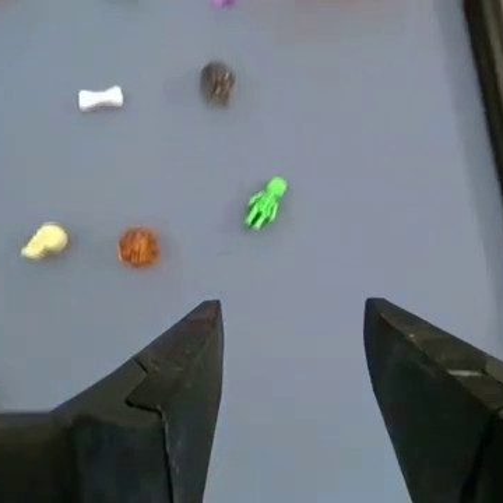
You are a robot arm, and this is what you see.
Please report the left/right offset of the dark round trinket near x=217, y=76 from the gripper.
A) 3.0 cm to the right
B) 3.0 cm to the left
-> B
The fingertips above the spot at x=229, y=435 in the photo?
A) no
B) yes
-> B
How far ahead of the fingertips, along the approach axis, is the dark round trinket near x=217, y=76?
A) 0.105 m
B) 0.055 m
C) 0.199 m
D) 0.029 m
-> C
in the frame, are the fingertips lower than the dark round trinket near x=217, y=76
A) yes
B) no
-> A
